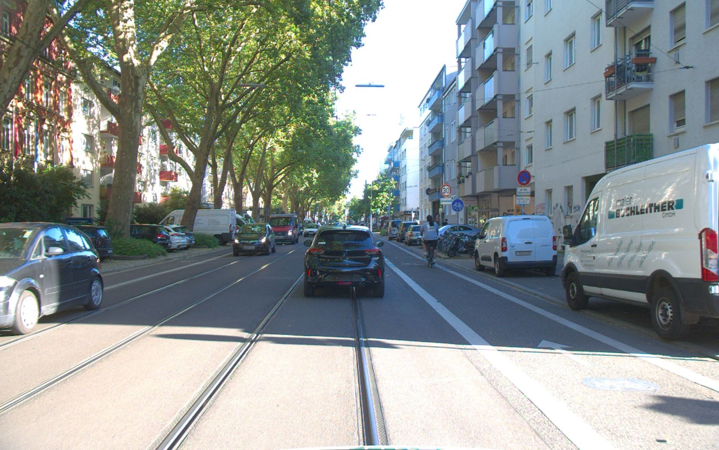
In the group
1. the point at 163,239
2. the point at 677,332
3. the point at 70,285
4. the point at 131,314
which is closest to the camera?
the point at 677,332

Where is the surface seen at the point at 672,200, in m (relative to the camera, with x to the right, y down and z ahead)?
(4.21, -0.28, 8.31)

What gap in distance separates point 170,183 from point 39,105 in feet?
107

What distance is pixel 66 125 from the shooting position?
151 ft

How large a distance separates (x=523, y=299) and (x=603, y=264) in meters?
2.52

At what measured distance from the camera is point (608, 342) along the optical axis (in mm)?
7942

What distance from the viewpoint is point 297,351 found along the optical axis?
7.27 metres

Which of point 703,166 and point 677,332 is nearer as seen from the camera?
point 703,166

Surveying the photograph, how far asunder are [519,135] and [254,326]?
103ft

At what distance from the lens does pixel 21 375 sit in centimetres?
614

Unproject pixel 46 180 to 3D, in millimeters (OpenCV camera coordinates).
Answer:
(-18829, -2315, 35661)

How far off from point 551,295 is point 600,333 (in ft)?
15.3

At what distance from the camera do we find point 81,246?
10.8 metres

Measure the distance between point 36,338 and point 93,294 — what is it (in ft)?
7.23

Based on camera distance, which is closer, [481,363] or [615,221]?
[481,363]

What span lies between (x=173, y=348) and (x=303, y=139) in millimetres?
55841

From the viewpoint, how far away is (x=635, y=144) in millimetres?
21350

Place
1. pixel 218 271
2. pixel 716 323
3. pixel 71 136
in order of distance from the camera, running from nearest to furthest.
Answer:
1. pixel 716 323
2. pixel 218 271
3. pixel 71 136

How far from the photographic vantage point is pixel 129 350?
726cm

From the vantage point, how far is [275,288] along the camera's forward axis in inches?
547

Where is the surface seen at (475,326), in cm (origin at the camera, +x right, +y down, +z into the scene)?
(165, 151, 907)

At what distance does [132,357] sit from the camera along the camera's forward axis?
685cm

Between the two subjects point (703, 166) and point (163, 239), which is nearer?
point (703, 166)
